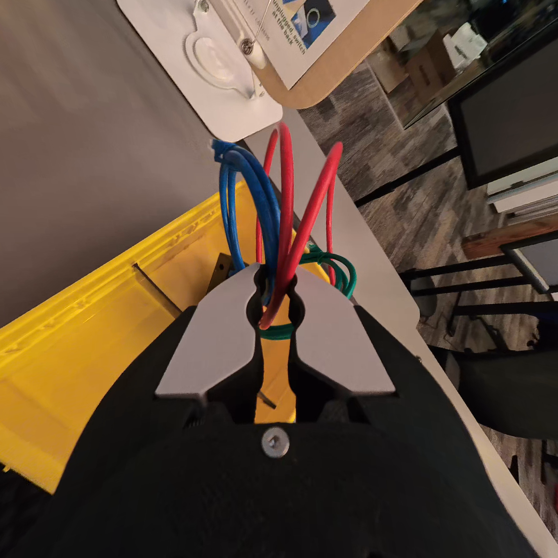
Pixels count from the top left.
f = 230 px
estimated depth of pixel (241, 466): 4.7 cm
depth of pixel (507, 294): 301.1 cm
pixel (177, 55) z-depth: 33.3 cm
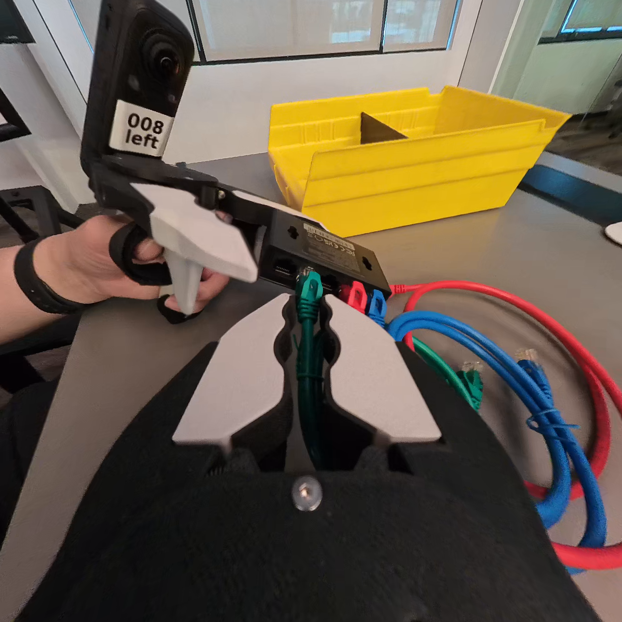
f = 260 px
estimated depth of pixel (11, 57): 154.0 cm
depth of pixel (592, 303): 23.3 cm
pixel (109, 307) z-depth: 25.1 cm
